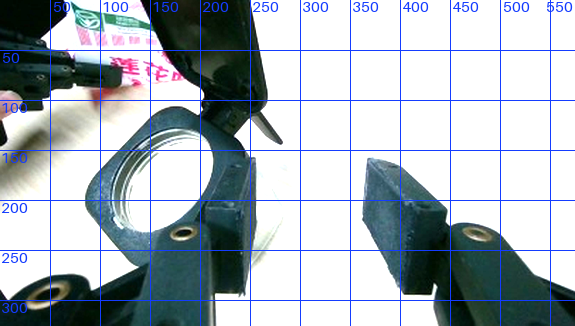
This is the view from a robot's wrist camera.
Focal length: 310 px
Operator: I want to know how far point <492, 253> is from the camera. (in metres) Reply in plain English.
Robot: From the lens, point <492, 253> is about 0.063 metres away.
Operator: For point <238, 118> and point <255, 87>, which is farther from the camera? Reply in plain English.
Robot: Seen from the camera, of point <238, 118> and point <255, 87> the further one is point <238, 118>.
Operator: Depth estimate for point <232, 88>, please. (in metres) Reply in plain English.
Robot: The camera is separated from point <232, 88> by 0.146 metres.
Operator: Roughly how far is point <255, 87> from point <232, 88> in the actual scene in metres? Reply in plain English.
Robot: The segment joining point <255, 87> and point <232, 88> has a length of 0.021 metres.
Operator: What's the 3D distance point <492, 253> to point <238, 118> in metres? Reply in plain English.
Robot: In the real scene, point <492, 253> and point <238, 118> are separated by 0.124 metres, point to point.
